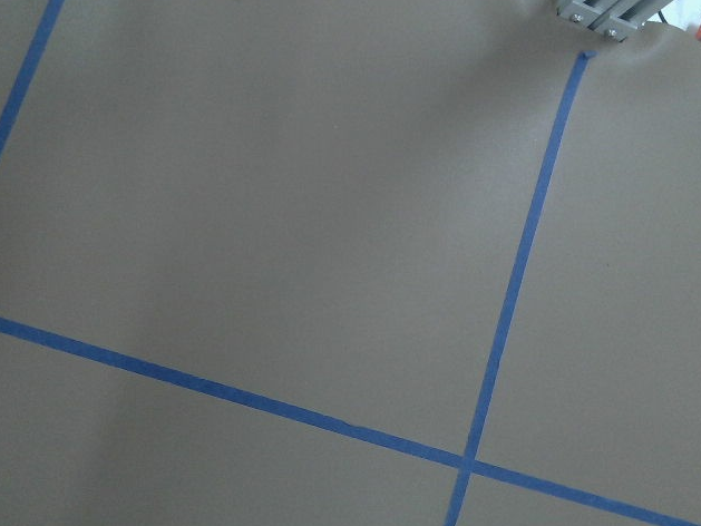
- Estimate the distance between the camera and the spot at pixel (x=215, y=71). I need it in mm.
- Looks like 393 mm.
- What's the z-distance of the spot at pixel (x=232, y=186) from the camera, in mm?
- The camera is 389 mm from the spot at pixel (x=232, y=186).
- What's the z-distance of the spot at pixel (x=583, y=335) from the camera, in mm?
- About 421 mm from the camera.
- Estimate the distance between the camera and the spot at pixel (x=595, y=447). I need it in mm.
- Depth: 415 mm.
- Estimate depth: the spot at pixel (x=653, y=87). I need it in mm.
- The depth is 447 mm.
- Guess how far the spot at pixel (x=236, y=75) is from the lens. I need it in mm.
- The depth is 396 mm.
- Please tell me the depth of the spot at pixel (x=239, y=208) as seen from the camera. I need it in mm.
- 389 mm from the camera.
